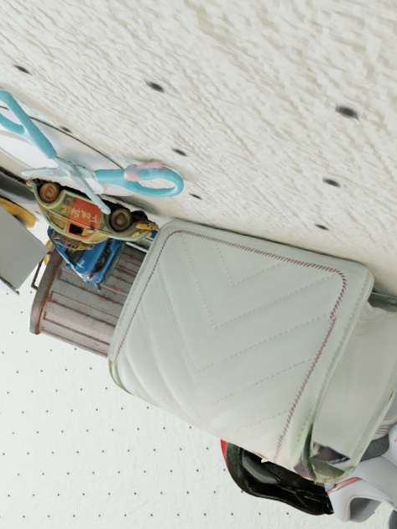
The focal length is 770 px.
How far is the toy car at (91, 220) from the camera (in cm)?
61.5
